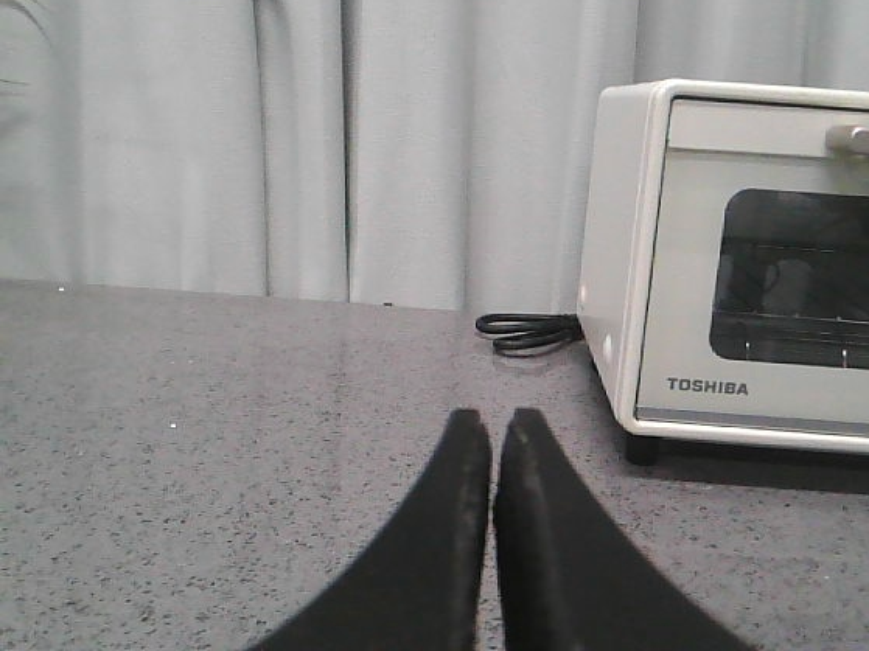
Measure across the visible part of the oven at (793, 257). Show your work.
True size ~ 17.2 cm
Opposite edges: (781, 446), (805, 89)
Size in pixels = sqrt((805 - 781)**2 + (446 - 89)**2) = 358 px
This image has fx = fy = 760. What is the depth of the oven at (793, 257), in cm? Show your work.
Depth = focal length * true size / size in pixels = 760 * 17.2 / 358 = 36.5 cm
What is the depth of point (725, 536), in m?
0.356
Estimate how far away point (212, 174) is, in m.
0.685
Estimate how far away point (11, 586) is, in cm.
28.9
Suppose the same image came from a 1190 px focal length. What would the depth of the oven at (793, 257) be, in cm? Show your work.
Depth = focal length * true size / size in pixels = 1190 * 17.2 / 358 = 57.2 cm
